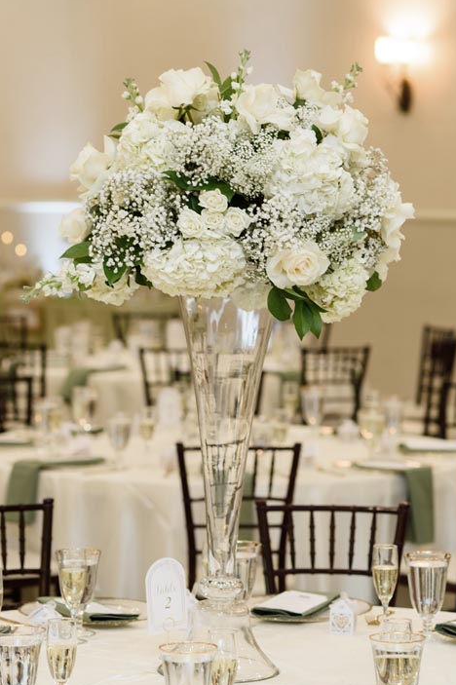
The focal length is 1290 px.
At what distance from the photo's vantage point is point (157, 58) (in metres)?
11.9

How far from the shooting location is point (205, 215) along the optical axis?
233cm

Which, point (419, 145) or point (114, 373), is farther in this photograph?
point (419, 145)

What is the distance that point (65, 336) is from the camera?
929cm

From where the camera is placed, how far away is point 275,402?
26.5ft

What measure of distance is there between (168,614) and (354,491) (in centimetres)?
205

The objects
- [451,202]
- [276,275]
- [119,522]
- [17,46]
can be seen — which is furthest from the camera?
[17,46]

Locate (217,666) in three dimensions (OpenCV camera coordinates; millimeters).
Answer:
(-16, 513, 2041)

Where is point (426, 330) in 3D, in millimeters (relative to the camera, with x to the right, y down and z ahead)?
(1511, -89, 9849)

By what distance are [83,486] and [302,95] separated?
7.79ft

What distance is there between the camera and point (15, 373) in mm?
8049

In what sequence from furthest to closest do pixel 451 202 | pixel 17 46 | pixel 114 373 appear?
1. pixel 17 46
2. pixel 451 202
3. pixel 114 373

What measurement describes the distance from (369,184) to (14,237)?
391 inches

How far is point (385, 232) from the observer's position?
8.06 feet

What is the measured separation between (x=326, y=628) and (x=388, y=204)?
0.98 m

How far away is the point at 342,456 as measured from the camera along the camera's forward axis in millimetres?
5105

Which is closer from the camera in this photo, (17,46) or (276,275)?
(276,275)

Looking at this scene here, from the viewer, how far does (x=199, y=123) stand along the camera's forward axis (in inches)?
98.6

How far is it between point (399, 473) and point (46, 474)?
1276mm

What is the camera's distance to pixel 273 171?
92.5 inches

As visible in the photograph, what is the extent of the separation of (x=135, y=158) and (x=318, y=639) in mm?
1095

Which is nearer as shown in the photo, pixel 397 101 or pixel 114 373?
pixel 114 373

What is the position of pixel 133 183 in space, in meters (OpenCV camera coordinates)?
(-0.17, -0.29, 2.39)
